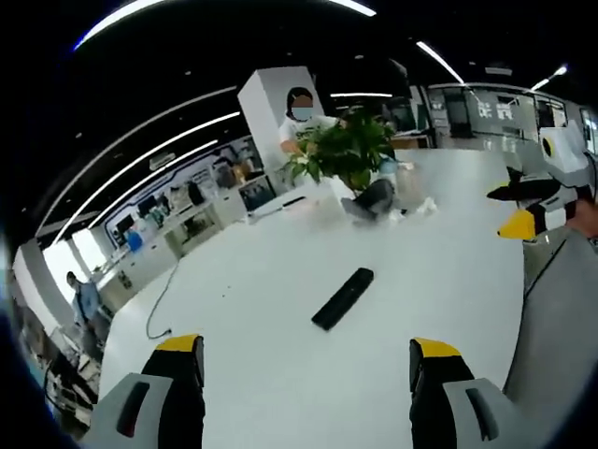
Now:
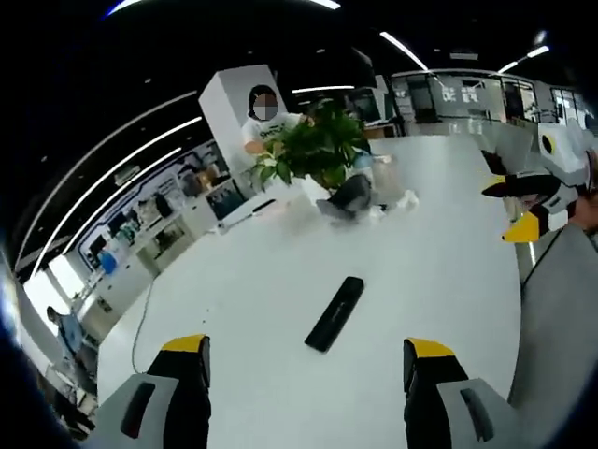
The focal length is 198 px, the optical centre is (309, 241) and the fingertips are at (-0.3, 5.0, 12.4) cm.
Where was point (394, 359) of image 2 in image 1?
[398, 350]
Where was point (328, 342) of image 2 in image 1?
[333, 322]
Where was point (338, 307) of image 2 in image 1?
[347, 292]
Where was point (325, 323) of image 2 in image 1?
[333, 305]
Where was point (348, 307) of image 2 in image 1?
[356, 293]
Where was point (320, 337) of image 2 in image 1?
[326, 317]
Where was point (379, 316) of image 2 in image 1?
[384, 306]
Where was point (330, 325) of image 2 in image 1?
[337, 307]
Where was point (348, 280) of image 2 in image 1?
[359, 270]
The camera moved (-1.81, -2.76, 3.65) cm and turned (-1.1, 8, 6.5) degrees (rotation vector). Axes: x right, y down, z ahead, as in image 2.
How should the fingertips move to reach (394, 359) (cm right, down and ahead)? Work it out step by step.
Same point in image 1: (398, 350)
Lens distortion: too large to triangulate
Estimated depth ≈ 21.7 cm
Right of the camera ≈ 11.6 cm
Down from the camera ≈ 16.1 cm
Offset = (right, down, depth) − fingertips = (11.6, 16.1, 21.7) − (-0.3, 5.0, 12.4) = (11.9, 11.1, 9.3) cm
Between the fingers? no
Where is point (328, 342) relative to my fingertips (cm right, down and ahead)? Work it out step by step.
Same point in image 1: (333, 322)
Lens distortion: too large to triangulate
Estimated depth ≈ 27.3 cm
Right of the camera ≈ 2.8 cm
Down from the camera ≈ 15.4 cm
Offset = (right, down, depth) − fingertips = (2.8, 15.4, 27.3) − (-0.3, 5.0, 12.4) = (3.1, 10.4, 14.9) cm
Between the fingers? no
